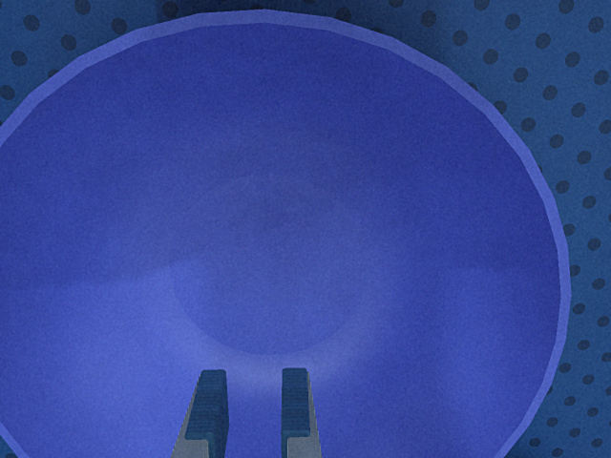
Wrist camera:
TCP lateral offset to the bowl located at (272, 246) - right by 0.1 in
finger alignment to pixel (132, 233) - left by 1.9 in, up by 0.8 in
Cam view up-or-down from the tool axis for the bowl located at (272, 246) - up
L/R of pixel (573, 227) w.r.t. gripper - right
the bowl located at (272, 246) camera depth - 8.1 in
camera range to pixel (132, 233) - 7.9 in
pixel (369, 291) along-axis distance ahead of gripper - 2.9 in
